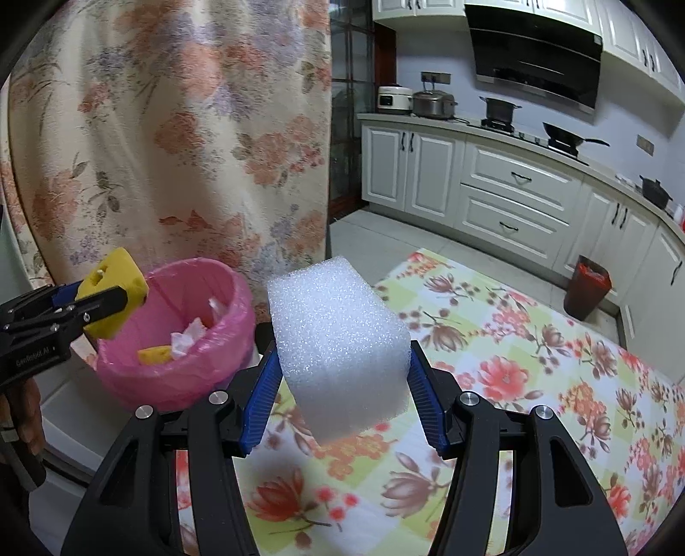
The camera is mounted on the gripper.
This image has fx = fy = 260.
Query: To centre the pink bin seen at [182, 288] in a zoomed-in view, which direction should the view window pan, left or right?
Result: left
Query: If this photo were mirrored left-to-right, would the sponge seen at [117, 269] appear on the left or right of the white foam block seen at [343, 346]?
Result: right
Query: Suppose the white foam block seen at [343, 346] stays put and the sponge gets nudged toward it. Seen from the camera, does the sponge slide right or left?
Result: right
Query: Pulling the pink bin seen at [182, 288] toward the side edge of the photo it's closest to: right or left?
Result: left
